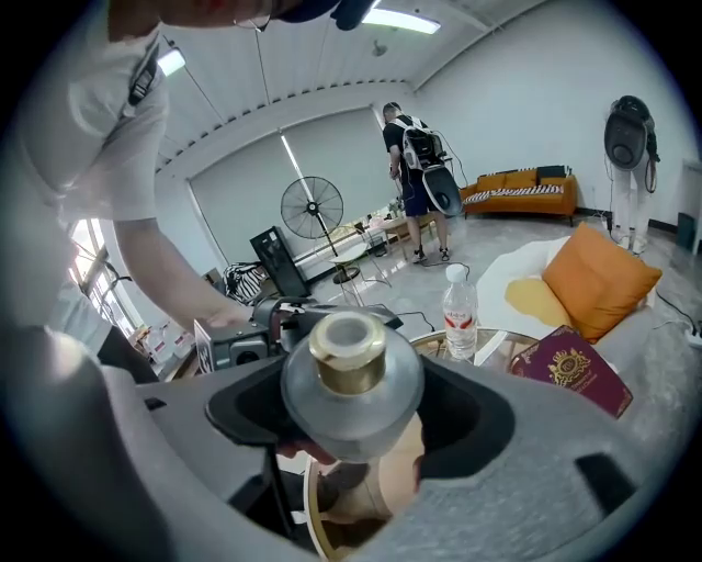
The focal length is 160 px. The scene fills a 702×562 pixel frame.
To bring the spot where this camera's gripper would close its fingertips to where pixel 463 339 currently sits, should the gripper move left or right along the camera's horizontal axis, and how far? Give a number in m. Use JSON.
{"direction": "right", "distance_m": 0.235}

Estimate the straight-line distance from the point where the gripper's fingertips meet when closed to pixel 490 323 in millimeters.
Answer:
832

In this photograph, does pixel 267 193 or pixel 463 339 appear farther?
pixel 267 193

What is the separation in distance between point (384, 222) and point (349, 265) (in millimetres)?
1017

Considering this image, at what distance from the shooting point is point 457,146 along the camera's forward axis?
2.350 m

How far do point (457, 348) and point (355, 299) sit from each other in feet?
4.881

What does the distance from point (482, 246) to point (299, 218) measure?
223.5cm

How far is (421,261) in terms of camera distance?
1.904 meters

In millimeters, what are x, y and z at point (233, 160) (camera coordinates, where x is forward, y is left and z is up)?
(2040, 1997, 1911)

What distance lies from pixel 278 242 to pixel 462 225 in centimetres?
283.4

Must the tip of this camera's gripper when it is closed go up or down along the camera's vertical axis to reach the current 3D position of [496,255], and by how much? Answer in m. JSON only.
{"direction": "up", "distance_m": 0.263}

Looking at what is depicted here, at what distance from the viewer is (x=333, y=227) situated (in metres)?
2.187

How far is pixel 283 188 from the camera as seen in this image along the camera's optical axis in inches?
95.40

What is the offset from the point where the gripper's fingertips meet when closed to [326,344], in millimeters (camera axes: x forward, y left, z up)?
(-47, 3, 27)

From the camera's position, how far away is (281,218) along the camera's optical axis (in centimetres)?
254.5

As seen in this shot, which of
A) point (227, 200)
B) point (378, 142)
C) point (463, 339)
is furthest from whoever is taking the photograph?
point (378, 142)

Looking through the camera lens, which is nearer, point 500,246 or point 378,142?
point 500,246

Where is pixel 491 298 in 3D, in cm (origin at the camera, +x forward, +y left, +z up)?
(71.8, -72.3, -11.3)

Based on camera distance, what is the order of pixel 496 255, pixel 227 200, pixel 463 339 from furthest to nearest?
pixel 227 200, pixel 496 255, pixel 463 339

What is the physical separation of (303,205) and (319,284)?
1220 millimetres

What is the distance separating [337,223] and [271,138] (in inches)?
77.28

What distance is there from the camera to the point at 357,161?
2638 mm

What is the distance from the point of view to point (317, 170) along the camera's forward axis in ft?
8.212

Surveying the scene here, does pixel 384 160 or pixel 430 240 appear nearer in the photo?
pixel 430 240

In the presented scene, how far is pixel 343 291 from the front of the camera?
2.069 m

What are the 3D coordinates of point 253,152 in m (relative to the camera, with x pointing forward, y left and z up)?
(2.108, 1.654, 2.058)

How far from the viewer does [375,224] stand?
295.3 cm
